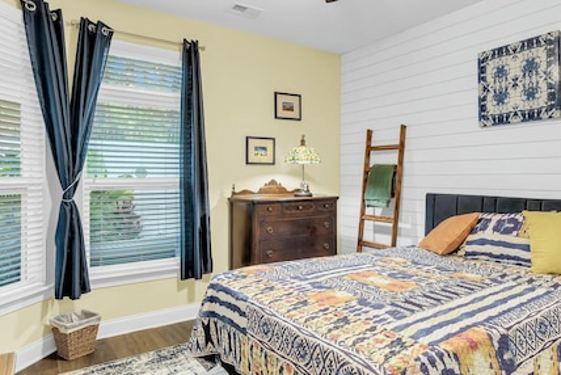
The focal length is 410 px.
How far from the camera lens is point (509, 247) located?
2626 millimetres

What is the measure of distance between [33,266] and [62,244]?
0.24 metres

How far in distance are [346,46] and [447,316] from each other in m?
3.54

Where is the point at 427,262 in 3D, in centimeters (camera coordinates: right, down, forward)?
(101, 51, 271)

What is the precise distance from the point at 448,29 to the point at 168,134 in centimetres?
265

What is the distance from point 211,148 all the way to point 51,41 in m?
1.46

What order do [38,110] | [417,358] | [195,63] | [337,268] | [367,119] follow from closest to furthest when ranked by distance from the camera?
1. [417,358]
2. [337,268]
3. [38,110]
4. [195,63]
5. [367,119]

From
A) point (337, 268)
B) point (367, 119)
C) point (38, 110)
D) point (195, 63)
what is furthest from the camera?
point (367, 119)

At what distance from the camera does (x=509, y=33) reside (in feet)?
10.1

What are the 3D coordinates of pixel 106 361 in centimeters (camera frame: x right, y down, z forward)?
(-121, 123, 298)

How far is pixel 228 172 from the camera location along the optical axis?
159 inches

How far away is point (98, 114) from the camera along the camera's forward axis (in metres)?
3.46

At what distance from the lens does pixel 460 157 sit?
3.46 m

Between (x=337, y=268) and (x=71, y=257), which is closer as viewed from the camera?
(x=337, y=268)

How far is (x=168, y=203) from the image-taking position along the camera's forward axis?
12.5 feet

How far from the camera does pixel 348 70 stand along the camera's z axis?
4699mm

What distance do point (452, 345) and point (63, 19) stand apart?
3.42m

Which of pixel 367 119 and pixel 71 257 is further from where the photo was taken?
pixel 367 119

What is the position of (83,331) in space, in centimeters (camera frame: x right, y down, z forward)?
(-140, 103, 304)

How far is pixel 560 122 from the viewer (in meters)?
2.77

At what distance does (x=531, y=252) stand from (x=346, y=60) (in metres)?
3.05

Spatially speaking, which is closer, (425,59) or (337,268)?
(337,268)

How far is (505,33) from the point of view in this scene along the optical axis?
3.11 meters
